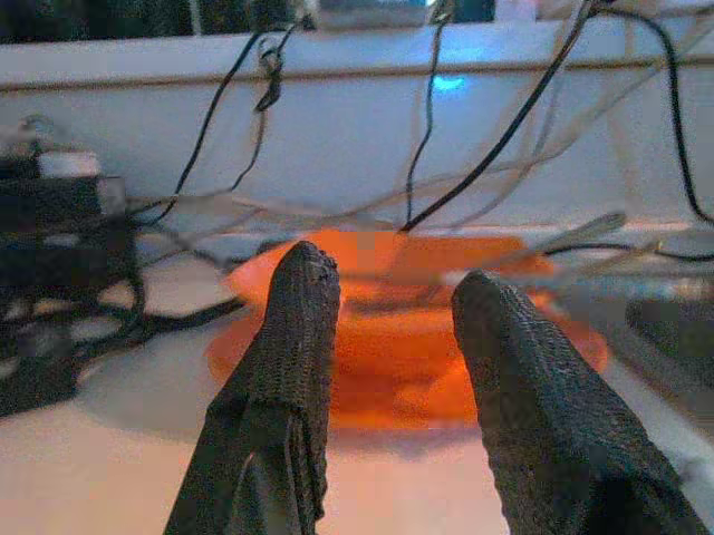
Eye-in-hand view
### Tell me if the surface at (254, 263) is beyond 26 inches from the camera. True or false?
False

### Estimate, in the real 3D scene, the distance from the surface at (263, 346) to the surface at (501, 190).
18.0 inches

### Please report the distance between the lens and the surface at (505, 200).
19.3 inches

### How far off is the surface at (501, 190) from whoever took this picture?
19.1 inches

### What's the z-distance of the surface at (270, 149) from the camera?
18.7 inches

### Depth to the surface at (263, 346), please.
2.8 inches

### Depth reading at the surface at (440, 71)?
17.5 inches

